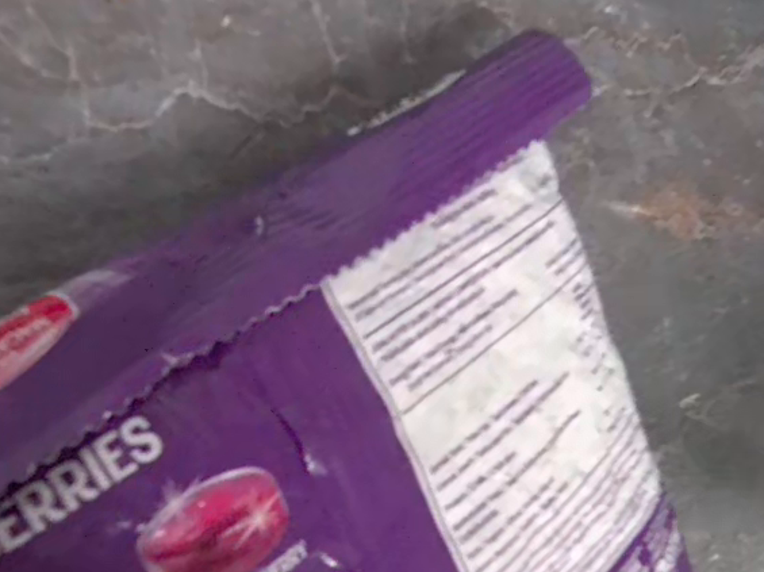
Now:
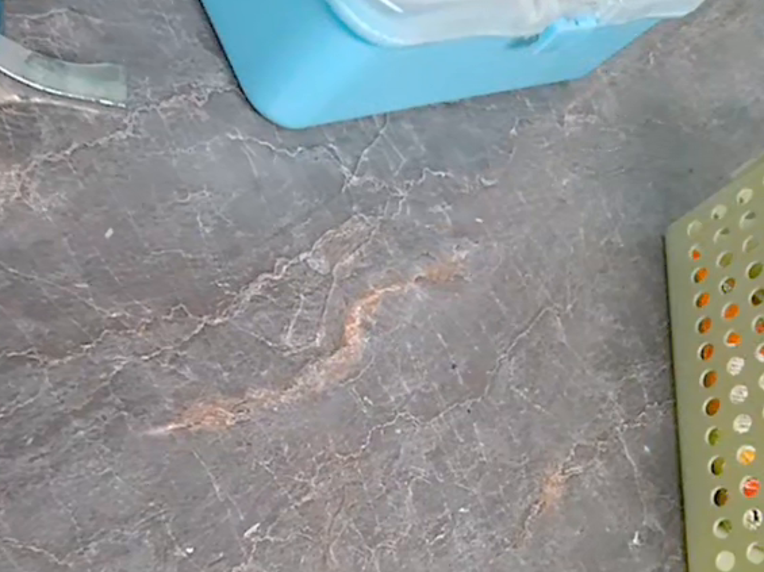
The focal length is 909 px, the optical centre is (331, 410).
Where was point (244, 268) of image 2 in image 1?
[755, 20]
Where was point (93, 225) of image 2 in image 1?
out of view
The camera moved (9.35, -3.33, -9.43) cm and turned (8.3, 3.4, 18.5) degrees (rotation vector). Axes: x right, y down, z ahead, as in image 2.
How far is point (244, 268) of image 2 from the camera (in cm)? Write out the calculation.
Match in image 1: (755, 20)
Lens distortion: small, but non-square pixels can throw off triangulation
Depth ~ 33.3 cm
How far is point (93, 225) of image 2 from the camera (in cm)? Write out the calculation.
Match in image 1: out of view, so can't triangulate
Depth ~ 30.1 cm
